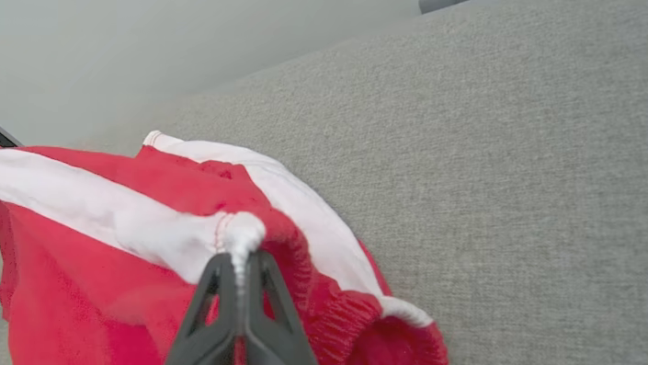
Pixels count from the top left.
**Question:** Camera-to-surface at x=465, y=108 range in centimeters? A rough figure will do. Digits only.
**Answer:** 25

**Question:** What's the distance to the surface at x=350, y=313 from the camera position in centimeters? A rough figure will do. Digits only.
**Answer:** 14

**Question:** How far does the surface at x=502, y=322 lie from the point of view of this shot in centimeters? A rough figure will do. Digits only.
**Answer:** 17

**Question:** Tell me if the surface at x=278, y=92 is beyond 15 centimetres from the camera. Reply YES or NO.
**Answer:** YES

**Question:** Find the real distance, not the image one, between the surface at x=350, y=313 and the surface at x=259, y=85. Measure in centimeters. A rough figure will do. Digits only.
**Answer:** 28

**Question:** Judging from the image, how far is the surface at x=593, y=268 from the surface at x=502, y=322 in centimeters? A rough figure will do. Digits only.
**Answer:** 3

